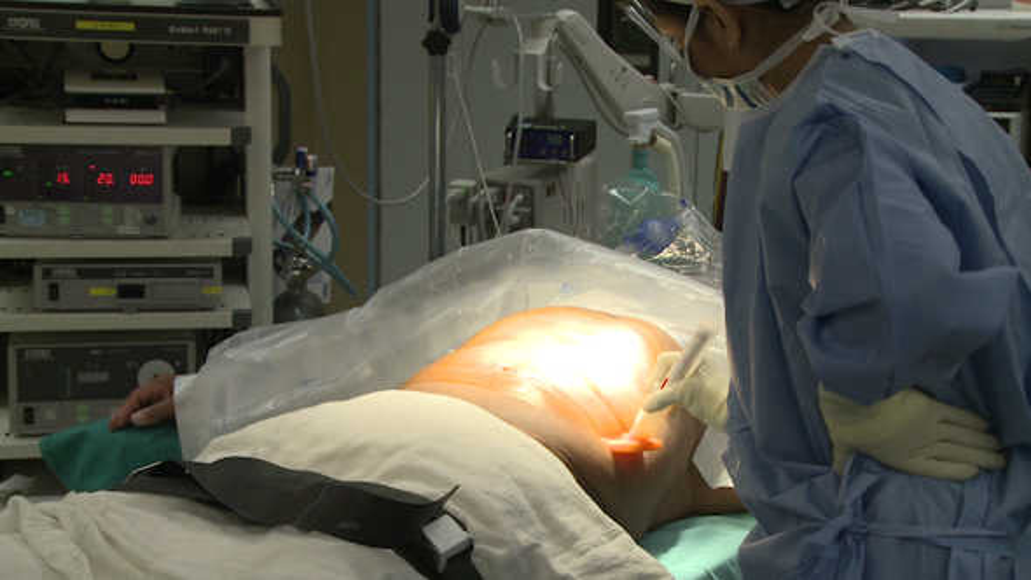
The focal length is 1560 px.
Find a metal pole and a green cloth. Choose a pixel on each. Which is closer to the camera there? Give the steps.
Metal pole: pixel (437, 137), depth: about 271.1 cm
Green cloth: pixel (107, 453), depth: about 228.1 cm
Compare the depths: 228.1 < 271.1
Closer to the camera: green cloth
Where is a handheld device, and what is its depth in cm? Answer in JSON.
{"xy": [675, 374], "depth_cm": 213.5}
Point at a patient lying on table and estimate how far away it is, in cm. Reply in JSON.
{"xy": [568, 407], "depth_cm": 214.0}
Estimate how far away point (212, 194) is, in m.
3.096
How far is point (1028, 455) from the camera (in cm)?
172.3
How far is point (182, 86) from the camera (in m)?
3.066
